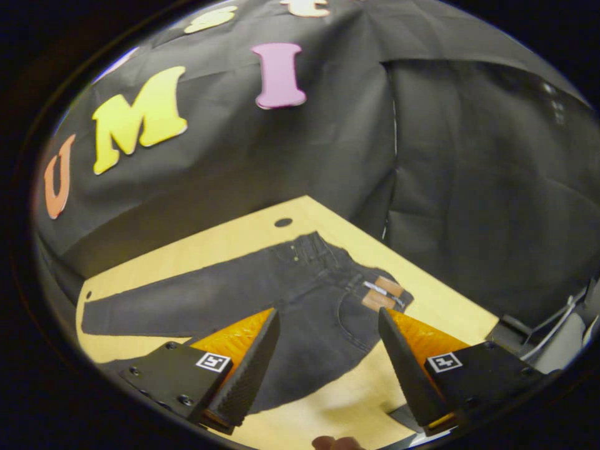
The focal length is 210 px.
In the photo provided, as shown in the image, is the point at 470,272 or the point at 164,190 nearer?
the point at 164,190

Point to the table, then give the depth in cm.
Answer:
[229,240], 54.4 cm

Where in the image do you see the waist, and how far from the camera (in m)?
[360, 281], 0.320 m

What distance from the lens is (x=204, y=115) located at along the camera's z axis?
440 millimetres

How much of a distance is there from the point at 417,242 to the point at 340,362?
0.81 m

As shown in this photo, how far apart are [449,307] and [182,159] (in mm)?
721

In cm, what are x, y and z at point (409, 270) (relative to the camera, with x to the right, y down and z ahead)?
(20.6, 10.0, 33.1)

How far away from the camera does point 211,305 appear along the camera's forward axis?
0.33 m

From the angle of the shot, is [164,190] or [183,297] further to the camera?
[164,190]

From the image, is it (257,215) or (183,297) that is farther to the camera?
(257,215)

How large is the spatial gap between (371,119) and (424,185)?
38.0 cm

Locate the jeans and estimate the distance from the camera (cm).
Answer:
(279, 287), 34.6 cm

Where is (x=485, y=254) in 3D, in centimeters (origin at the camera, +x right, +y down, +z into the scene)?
(75.1, 13.6, 55.0)

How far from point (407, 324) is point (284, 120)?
655mm

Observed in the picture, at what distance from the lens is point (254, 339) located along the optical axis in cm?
9.7

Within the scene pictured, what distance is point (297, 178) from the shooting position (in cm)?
69.2

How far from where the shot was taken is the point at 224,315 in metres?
0.30

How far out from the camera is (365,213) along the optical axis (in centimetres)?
83.1

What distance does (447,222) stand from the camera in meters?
0.67

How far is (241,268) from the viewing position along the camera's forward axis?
1.351 ft
